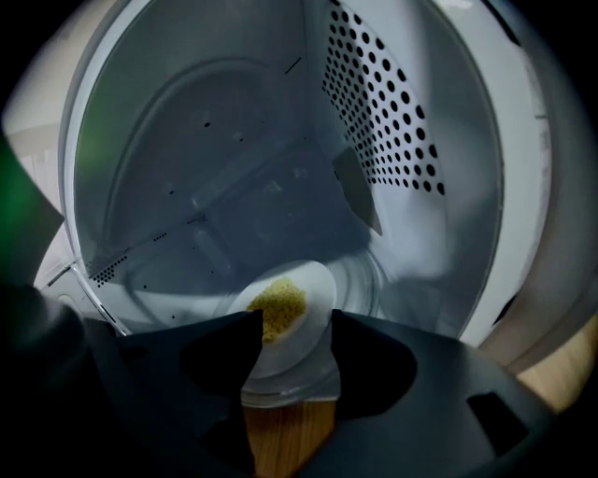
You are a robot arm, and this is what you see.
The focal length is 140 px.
Query: From where this photo was taken, how far away is the spot at [313, 134]?
A. 14.3 inches B. 6.8 inches C. 30.2 inches
Result: B
Query: camera to the spot at [290, 215] distance pls
A. 21.1 inches B. 10.7 inches C. 5.4 inches
Result: B
Query: How much farther than the spot at [359, 166] is the spot at [255, 148] from the camera?
A. 3.6 inches B. 1.2 inches C. 2.1 inches
Result: A
Query: Report the depth value at the spot at [398, 258].
A. 1.8 inches B. 3.0 inches C. 5.1 inches
Result: B
Query: Tell me the distance between the spot at [333, 303] and the spot at [255, 148].
A. 14.0 inches B. 8.3 inches
Result: B
